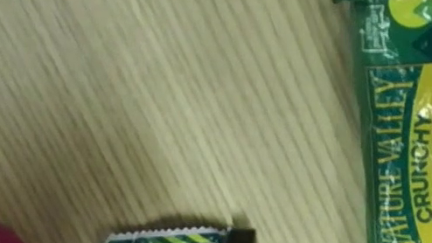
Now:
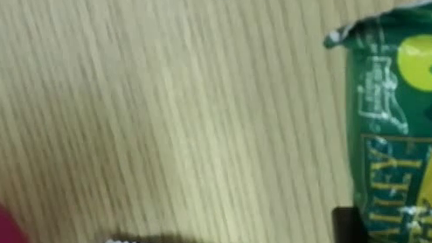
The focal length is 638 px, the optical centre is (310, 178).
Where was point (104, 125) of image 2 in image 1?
[79, 119]
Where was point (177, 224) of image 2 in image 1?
[174, 203]
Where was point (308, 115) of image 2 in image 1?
[274, 62]
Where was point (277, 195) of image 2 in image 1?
[264, 150]
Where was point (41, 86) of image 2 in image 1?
[9, 95]
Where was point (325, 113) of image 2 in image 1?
[290, 55]
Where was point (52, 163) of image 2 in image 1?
[39, 170]
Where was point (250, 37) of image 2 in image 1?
out of view
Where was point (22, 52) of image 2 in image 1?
out of view
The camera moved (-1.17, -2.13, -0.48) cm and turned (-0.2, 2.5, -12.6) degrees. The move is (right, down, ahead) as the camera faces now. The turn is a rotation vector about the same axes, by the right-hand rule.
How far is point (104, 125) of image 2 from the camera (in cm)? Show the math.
Match in image 1: (79, 119)
Lens distortion: small
Without the rotation = (79, 119) rotated by (0.2, -2.5, 12.6) degrees = (66, 63)
Shift in y = 63 − 125 = -62 px
Pixels from centre = 63 − 178 = -115 px
Depth = (focal length × move down − pixels from centre × move ahead) ÷ shift = (638 × (-2.13) − (-115) × (-0.48)) ÷ (-62) = (-1358.94 − 55.2) ÷ (-62) = -1414.14 ÷ (-62) = 22.8 cm
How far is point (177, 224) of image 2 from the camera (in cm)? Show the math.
Match in image 1: (174, 203)
Lens distortion: small
Without the rotation = (174, 203) rotated by (0.2, -2.5, 12.6) degrees = (143, 167)
Shift in y = 167 − 224 = -57 px
Pixels from centre = 167 − 178 = -11 px
Depth = (focal length × move down − pixels from centre × move ahead) ÷ shift = (638 × (-2.13) − (-11) × (-0.48)) ÷ (-57) = (-1358.94 − 5.28) ÷ (-57) = -1364.22 ÷ (-57) = 23.9 cm
